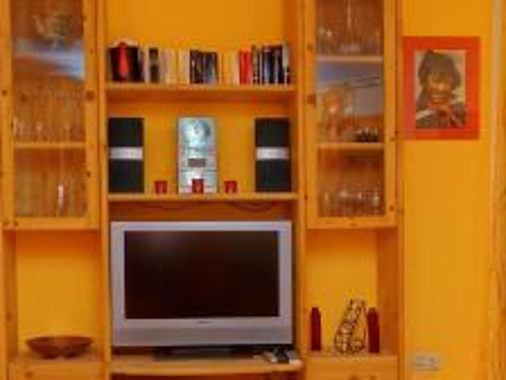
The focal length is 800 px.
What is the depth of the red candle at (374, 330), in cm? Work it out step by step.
Opposite edges: (372, 307), (374, 353)
True size ≈ 21.5 cm
Size in pixels = sqrt((374 - 372)^2 + (353 - 307)^2) = 46 px
Depth = focal length * true size / size in pixels = 800 * 21.5 / 46 = 373.9 cm
